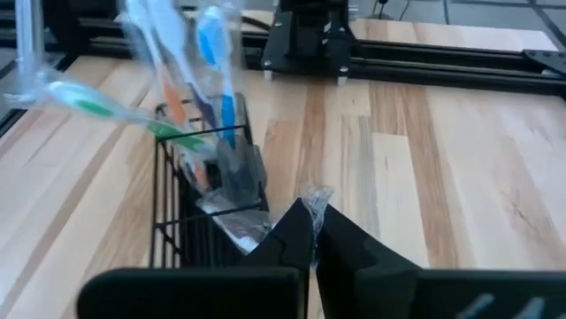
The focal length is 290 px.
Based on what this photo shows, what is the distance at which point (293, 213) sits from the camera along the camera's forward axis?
0.090 m

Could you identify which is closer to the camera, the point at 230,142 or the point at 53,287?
the point at 230,142

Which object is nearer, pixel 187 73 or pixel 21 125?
pixel 187 73

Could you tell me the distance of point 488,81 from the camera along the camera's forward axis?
0.402m

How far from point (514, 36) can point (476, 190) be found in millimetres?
360

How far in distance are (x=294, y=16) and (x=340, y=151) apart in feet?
0.636

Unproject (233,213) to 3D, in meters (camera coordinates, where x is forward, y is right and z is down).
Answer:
(0.186, -0.032, 0.035)

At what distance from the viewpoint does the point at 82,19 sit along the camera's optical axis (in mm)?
454

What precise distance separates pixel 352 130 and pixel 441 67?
0.181 metres

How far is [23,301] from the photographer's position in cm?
24.0

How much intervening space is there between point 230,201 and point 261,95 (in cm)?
23.6

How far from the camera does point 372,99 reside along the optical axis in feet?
1.302

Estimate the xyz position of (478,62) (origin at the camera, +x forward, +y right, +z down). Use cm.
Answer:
(43.0, 29.6, -14.7)

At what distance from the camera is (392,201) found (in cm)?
30.1

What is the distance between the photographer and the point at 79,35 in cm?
43.3

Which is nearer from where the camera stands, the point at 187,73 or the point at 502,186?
the point at 187,73

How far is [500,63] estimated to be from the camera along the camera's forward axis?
0.428 meters
